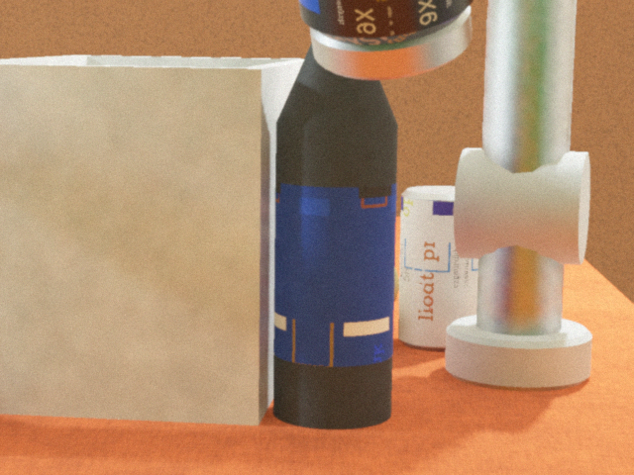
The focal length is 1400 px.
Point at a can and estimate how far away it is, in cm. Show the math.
Location: (432, 269)
Endpoints: (436, 351), (440, 186)
Size in the image = √((440 - 436)² + (351 - 186)²) = 165 px
True size ≈ 12.7 cm
Distance from the camera = focal length × true size / size in the image = 1400 × 12.7 / 165 = 107.8 cm
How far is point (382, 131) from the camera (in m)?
0.843
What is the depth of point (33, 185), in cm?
86.0
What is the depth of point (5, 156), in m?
0.859
